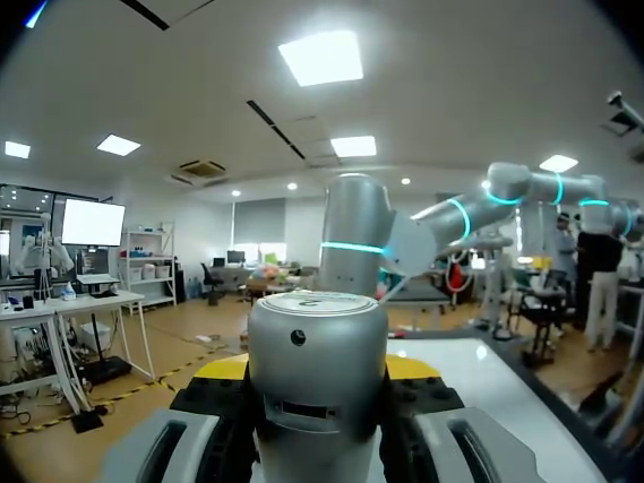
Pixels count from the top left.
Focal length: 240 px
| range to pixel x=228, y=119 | 240 cm |
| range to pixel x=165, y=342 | 224 cm |
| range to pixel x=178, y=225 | 469 cm |
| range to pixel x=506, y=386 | 35 cm |
